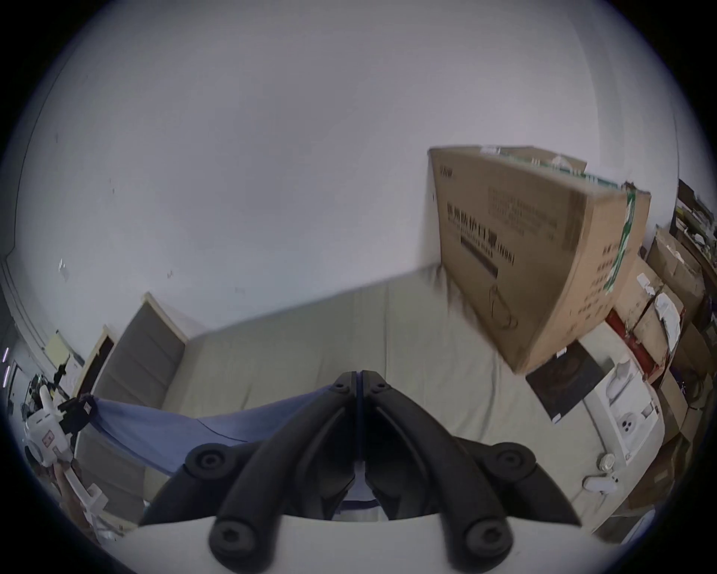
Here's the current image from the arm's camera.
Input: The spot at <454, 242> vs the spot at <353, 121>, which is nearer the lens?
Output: spot at <353, 121>
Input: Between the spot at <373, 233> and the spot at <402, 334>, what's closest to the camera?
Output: spot at <402, 334>
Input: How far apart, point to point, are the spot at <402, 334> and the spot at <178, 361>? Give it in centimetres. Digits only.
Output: 120.8
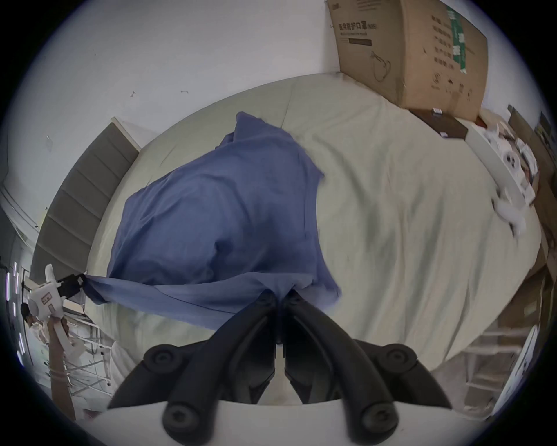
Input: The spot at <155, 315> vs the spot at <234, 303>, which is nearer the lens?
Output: spot at <234, 303>
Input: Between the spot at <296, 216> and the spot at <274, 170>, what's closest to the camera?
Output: spot at <296, 216>
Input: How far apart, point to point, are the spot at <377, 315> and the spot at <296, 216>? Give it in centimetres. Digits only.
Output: 18.0
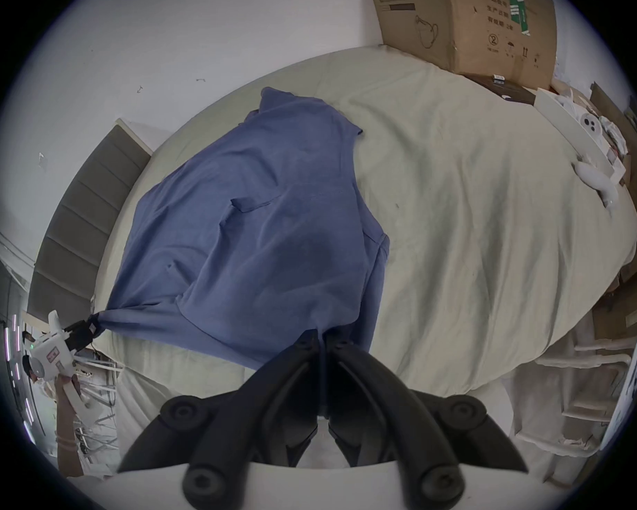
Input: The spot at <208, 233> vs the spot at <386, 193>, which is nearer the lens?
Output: spot at <386, 193>
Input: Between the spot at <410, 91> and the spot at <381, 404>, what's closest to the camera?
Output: spot at <381, 404>
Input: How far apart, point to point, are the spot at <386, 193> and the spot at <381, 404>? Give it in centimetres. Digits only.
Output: 19.7
